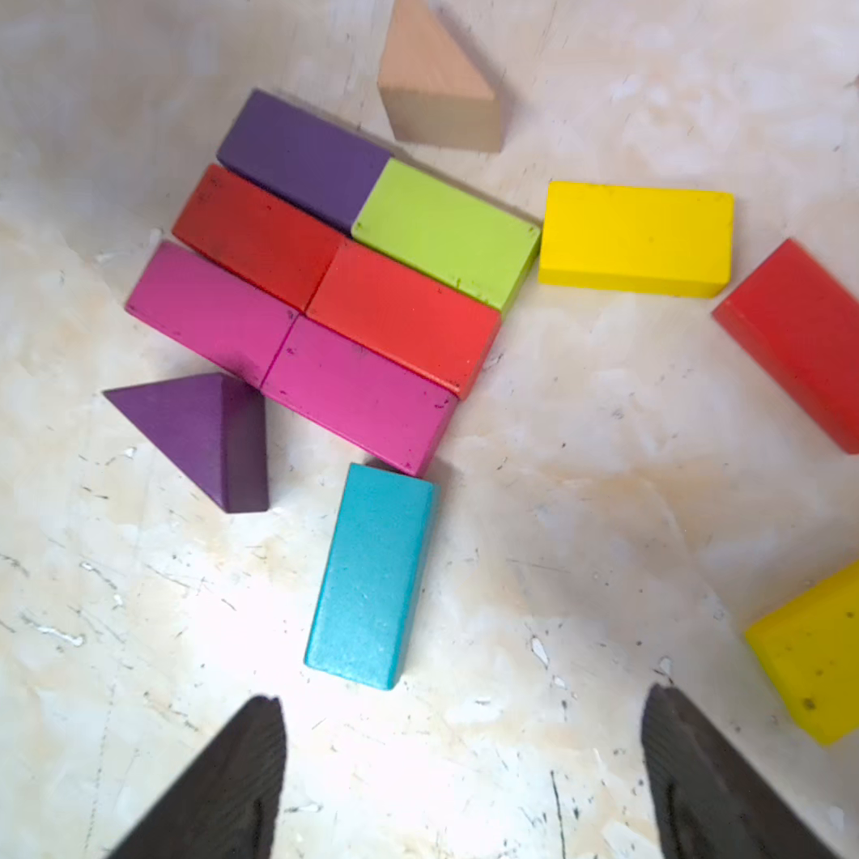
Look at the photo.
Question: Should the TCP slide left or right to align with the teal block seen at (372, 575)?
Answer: Left, I think.

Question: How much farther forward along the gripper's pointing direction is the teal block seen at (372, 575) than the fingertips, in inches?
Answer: I'd say 2.8 in.

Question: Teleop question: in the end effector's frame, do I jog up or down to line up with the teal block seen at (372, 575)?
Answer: Move down.

